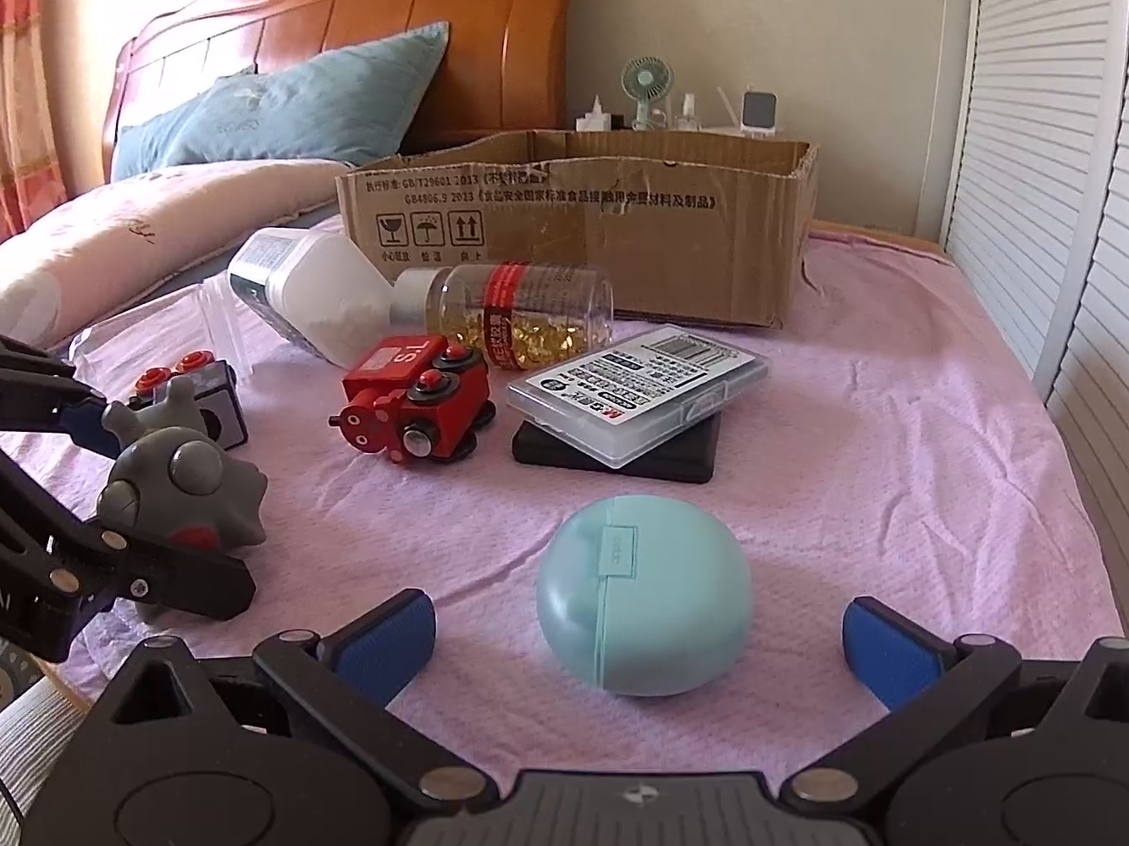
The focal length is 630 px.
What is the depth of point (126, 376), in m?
0.275
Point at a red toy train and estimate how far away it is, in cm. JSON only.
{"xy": [417, 404], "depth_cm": 19.6}
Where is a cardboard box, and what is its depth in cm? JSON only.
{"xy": [578, 230], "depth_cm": 28.9}
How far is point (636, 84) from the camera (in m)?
1.097
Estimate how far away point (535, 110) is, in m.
1.133
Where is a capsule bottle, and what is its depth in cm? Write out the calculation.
Pixel: (527, 315)
Edge pixels: (501, 369), (503, 264)
Span in pixels = √((503 - 501)² + (369 - 264)²) = 105 px
Real span ≈ 4.4 cm
Distance from the camera = focal length × real span / span in pixels = 630 × 4.4 / 105 = 26.4 cm
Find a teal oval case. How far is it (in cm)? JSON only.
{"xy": [645, 603], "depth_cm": 12.1}
